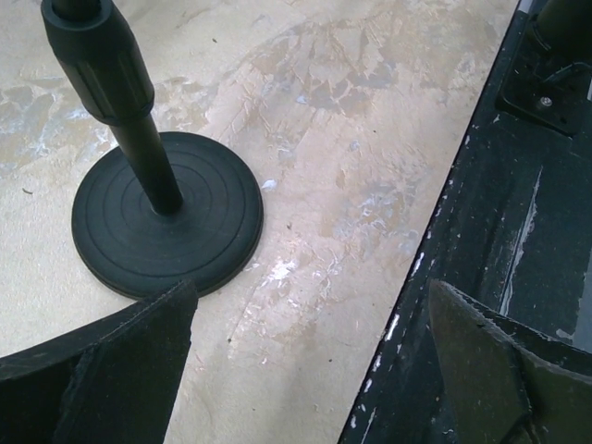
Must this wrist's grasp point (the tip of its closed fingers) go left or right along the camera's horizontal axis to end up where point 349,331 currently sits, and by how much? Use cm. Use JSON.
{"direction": "right", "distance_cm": 2.6}

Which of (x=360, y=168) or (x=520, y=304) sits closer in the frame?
(x=520, y=304)

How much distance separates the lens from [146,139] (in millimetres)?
170

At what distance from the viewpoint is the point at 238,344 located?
228 millimetres

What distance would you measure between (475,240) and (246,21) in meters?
0.247

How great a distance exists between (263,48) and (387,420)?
277 millimetres

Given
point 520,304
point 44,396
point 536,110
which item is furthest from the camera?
point 536,110

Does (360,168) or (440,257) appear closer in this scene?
(440,257)

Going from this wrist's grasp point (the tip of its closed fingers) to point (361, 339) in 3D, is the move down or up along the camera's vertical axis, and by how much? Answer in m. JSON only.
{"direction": "down", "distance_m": 0.044}

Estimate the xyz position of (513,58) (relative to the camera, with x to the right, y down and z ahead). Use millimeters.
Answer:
(187, -140, 323)

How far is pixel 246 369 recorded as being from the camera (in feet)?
0.733

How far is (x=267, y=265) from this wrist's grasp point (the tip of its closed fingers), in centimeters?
10.2

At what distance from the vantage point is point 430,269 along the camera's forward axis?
25.2 cm

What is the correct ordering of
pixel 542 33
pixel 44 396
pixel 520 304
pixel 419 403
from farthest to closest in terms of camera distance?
pixel 542 33, pixel 520 304, pixel 419 403, pixel 44 396

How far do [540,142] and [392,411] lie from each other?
0.233 meters

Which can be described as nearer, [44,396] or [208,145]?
[44,396]

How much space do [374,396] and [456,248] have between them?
110 millimetres

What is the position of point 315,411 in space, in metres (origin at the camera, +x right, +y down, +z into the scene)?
(0.011, 0.104, 0.217)

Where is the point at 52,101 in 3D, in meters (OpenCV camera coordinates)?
(-0.162, -0.081, 0.281)

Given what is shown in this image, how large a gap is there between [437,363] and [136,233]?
19.0cm

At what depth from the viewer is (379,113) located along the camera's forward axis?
302mm

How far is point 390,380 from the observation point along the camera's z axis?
0.732 ft

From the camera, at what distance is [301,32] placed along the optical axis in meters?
0.327

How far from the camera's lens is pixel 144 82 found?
0.146 meters

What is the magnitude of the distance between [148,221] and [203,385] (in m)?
0.096

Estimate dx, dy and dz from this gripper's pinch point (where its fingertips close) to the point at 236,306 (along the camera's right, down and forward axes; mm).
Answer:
(-41, 24, 88)

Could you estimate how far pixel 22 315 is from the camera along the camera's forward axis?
226 mm
